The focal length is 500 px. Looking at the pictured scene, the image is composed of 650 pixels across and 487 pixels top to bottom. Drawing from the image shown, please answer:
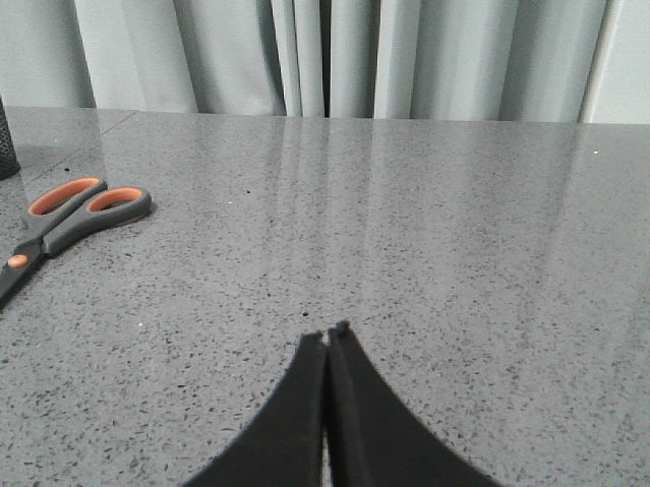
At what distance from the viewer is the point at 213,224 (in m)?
0.360

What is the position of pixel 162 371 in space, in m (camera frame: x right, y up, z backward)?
(-0.073, -0.058, -0.227)

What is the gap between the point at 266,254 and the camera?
32.1 centimetres

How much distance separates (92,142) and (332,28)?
12.37 inches

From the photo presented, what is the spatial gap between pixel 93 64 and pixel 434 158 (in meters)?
0.440

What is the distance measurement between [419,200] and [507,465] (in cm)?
24.7

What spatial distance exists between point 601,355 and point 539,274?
2.90 inches

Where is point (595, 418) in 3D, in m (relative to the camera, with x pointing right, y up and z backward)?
(0.111, -0.072, -0.207)

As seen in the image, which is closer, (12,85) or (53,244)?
(53,244)

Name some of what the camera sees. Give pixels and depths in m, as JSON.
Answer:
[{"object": "scissors", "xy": [71, 218], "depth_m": 0.340}]

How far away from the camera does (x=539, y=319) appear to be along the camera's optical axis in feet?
0.869

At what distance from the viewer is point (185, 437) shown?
0.643 ft

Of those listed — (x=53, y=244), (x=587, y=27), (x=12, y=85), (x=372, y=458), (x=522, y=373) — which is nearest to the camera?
(x=372, y=458)

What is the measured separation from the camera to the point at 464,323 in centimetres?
26.1

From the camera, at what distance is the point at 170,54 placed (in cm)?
61.6

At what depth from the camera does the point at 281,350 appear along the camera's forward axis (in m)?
0.240

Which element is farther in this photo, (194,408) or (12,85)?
(12,85)

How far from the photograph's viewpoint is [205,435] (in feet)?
0.645
